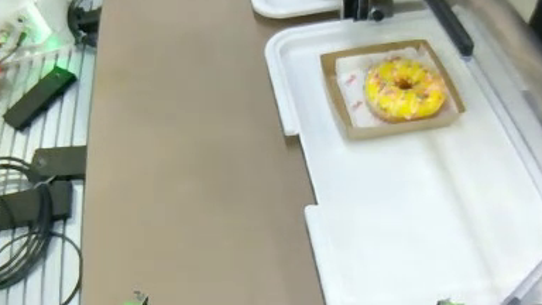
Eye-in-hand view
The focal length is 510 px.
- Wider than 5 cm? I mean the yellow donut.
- yep
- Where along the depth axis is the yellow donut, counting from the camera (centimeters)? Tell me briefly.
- In camera coordinates, the yellow donut has a depth of 58.5 cm.
